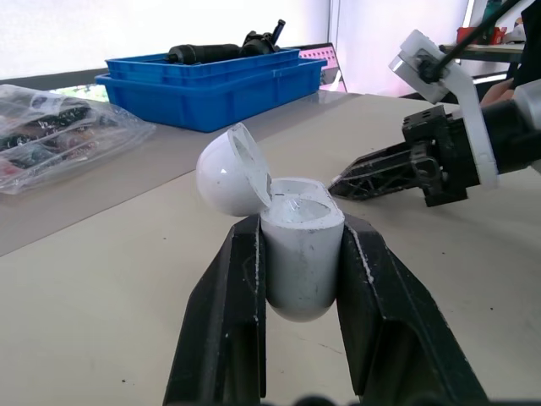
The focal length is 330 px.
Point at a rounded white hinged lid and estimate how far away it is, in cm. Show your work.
Location: (232, 171)
Endpoints: (212, 142), (255, 213)
Size in pixels = sqrt((255 - 212)^2 + (213 - 142)^2) = 83 px
Real size: about 2.0 cm
Depth = focal length * real size / size in pixels = 330 * 2.0 / 83 = 8.0 cm
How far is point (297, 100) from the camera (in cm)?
60.8
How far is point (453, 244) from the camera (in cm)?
21.0
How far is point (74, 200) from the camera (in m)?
0.27
